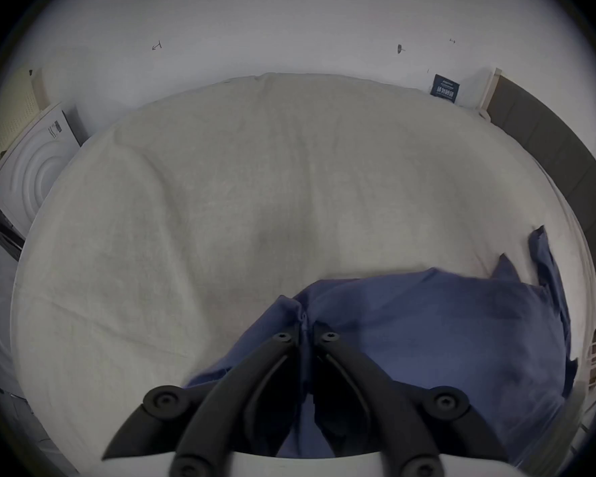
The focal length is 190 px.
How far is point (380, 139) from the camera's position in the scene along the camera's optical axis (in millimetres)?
247

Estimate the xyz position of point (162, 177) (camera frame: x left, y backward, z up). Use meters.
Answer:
(0.175, -0.198, 0.078)

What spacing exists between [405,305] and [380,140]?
0.234 metres

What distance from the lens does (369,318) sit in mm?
123

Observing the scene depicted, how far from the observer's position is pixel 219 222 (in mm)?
162

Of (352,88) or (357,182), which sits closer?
(357,182)

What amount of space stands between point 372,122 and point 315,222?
0.253m

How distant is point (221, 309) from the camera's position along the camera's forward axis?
125 mm

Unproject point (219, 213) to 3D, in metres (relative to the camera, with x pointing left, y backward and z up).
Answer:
(0.072, -0.167, 0.023)

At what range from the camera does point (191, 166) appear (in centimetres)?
20.6

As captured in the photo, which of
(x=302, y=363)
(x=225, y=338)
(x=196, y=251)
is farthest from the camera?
(x=196, y=251)

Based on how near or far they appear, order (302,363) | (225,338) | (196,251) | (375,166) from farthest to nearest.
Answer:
(375,166), (196,251), (225,338), (302,363)

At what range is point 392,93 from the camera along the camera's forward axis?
439 mm

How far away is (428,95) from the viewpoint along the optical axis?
1.788 ft

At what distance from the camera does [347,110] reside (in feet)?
1.000

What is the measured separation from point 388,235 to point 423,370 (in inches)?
4.69

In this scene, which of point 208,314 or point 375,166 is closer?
point 208,314

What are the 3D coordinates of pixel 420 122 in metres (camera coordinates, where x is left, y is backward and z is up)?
(-0.265, -0.312, 0.256)

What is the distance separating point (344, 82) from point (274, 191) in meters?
0.564

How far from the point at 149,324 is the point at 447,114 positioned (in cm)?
80.9

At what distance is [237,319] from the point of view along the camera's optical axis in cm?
12.2

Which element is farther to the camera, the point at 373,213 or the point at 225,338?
the point at 373,213

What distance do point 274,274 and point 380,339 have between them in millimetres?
93
